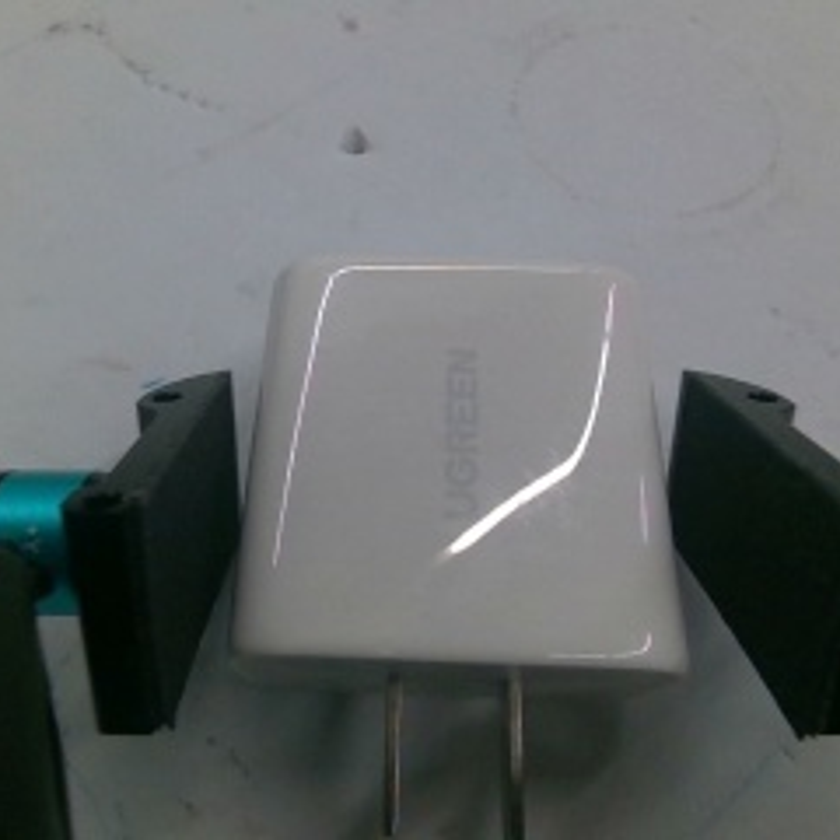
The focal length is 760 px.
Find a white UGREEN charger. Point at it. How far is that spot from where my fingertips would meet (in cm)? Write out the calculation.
Where the fingertips would meet: at (453, 470), depth ≈ 11.4 cm
White UGREEN charger: at (456, 551), depth ≈ 7.2 cm
Ahead = object depth − fingertip depth = 7.2 − 11.4 = -4.2 cm
Right of the fingertips ≈ -0.3 cm
Down from the fingertips ≈ 0.5 cm
Distance = √(ahead² + right² + down²) = √((-4.2)² + (-0.3)² + 0.5²) = 4.2 cm
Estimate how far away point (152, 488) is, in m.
0.068
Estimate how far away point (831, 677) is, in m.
0.067
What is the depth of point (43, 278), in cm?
12.6
